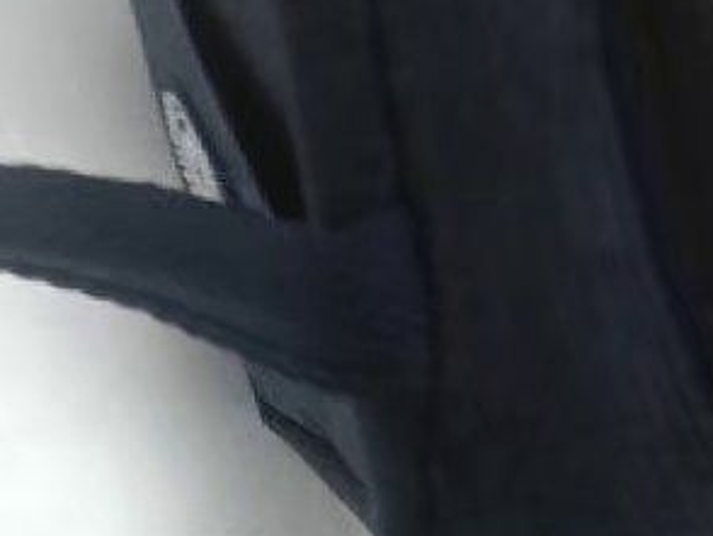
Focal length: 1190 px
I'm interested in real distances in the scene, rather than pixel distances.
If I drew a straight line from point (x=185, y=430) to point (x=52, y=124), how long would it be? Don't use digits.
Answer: eight centimetres
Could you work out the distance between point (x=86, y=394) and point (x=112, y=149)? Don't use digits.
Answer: six centimetres
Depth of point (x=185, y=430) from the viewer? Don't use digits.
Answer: twenty-eight centimetres
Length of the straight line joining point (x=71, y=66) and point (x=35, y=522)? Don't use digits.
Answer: eleven centimetres
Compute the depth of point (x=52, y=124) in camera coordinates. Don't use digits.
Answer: twenty-nine centimetres
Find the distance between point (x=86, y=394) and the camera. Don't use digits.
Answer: twenty-eight centimetres
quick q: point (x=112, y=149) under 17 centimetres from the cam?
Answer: no
